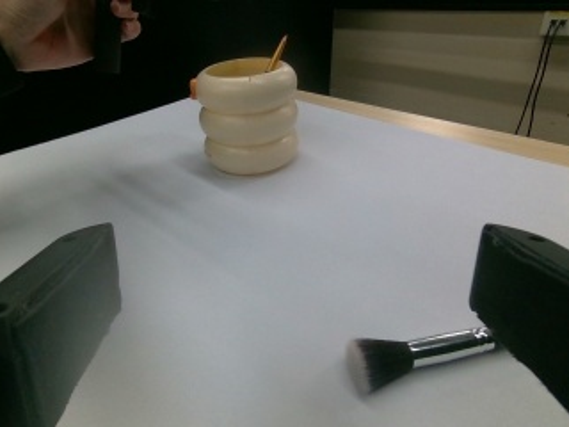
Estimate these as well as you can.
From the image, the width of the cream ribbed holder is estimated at 96 mm.
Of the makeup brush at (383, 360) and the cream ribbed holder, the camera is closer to the makeup brush.
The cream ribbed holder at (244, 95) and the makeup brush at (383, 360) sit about 250 mm from each other.
